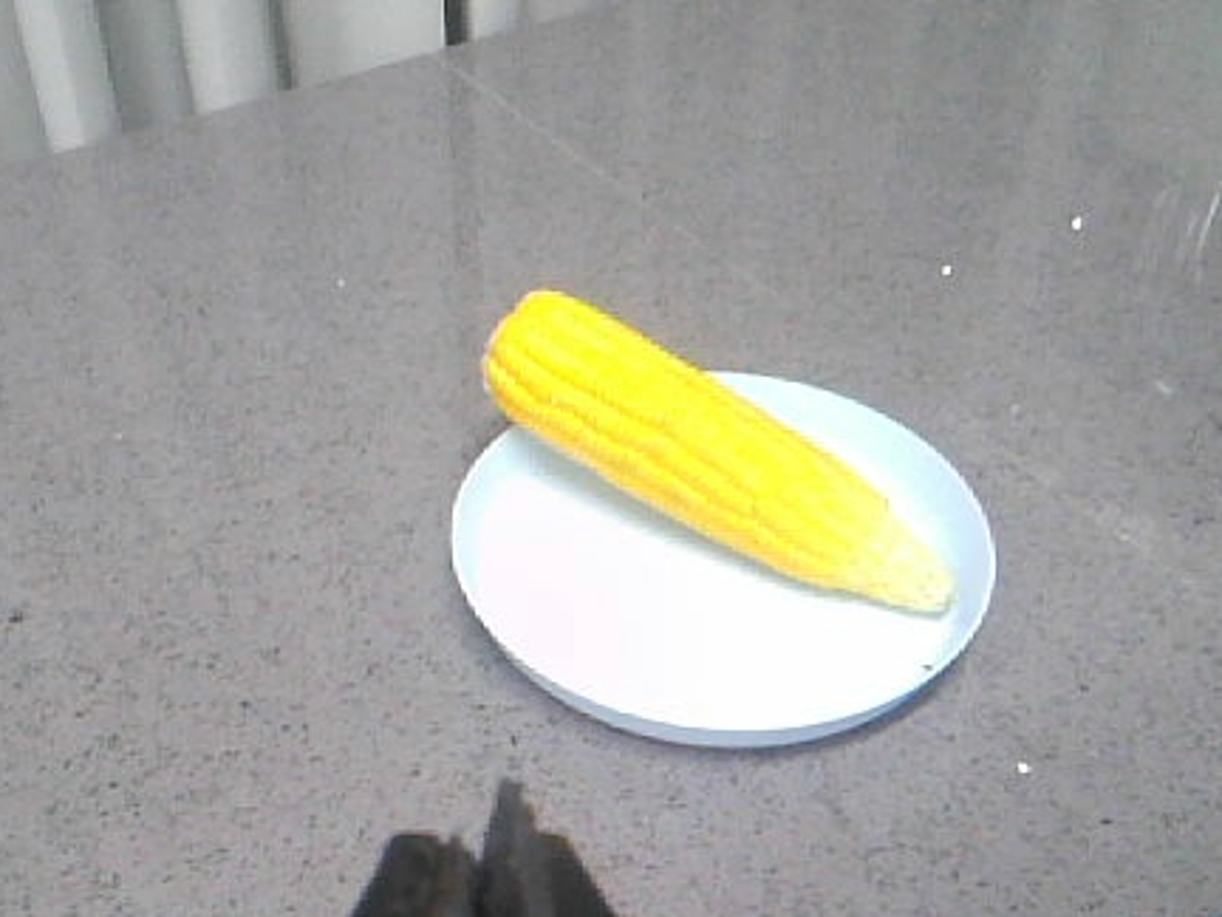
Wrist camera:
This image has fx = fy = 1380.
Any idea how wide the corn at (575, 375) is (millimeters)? 45 millimeters
